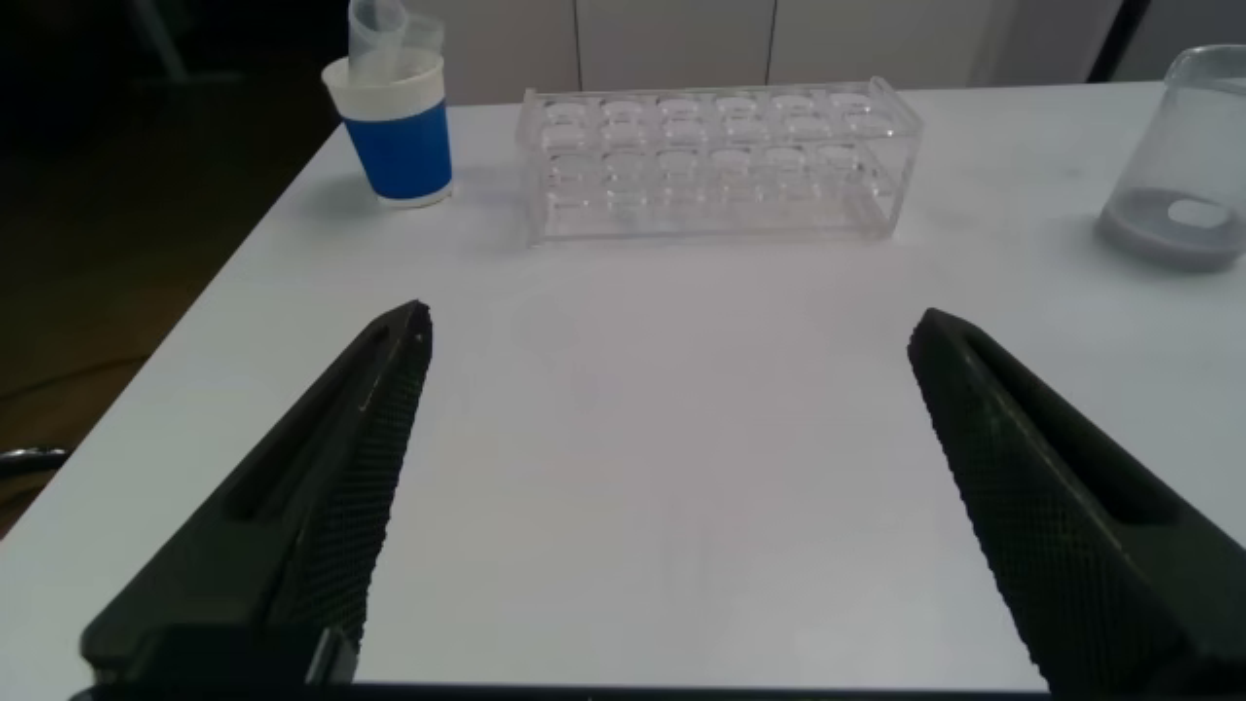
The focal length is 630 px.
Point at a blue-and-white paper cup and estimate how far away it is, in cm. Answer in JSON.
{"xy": [392, 113], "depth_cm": 40.2}
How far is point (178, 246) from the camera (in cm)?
190.3
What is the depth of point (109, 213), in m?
2.062
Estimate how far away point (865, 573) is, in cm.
23.8
